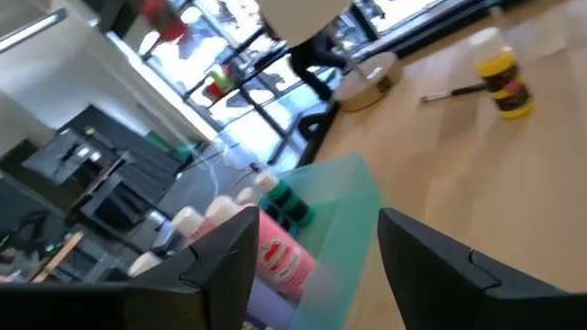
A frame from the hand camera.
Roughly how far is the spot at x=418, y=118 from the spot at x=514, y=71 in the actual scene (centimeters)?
15.8 cm
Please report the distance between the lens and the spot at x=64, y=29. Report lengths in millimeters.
4011 mm
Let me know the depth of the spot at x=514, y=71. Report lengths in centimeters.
33.0 cm
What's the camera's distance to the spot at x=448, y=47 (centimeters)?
57.2 cm
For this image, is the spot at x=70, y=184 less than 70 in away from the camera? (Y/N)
N
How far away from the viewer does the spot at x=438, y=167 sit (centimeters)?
38.4 cm
